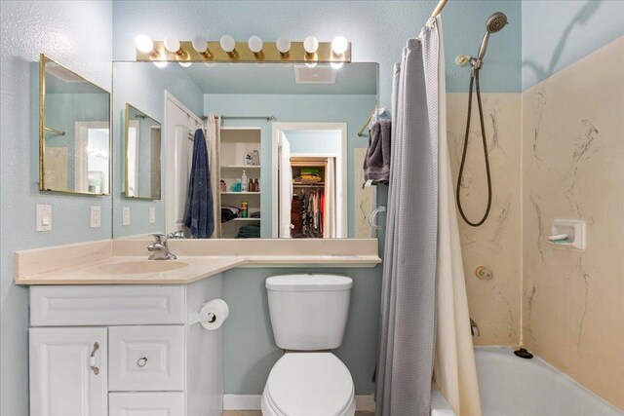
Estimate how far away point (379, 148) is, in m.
1.656
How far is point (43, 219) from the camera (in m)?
1.306
